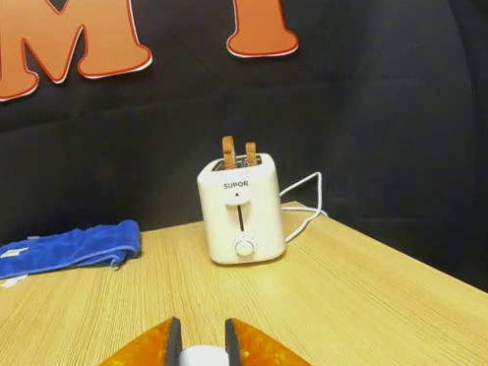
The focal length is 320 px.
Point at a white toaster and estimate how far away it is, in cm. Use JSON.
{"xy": [241, 211], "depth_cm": 42.6}
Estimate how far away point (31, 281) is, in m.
0.480
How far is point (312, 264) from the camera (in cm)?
40.2
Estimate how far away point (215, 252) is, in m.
0.456
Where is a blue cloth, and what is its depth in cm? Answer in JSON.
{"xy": [101, 245], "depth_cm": 54.5}
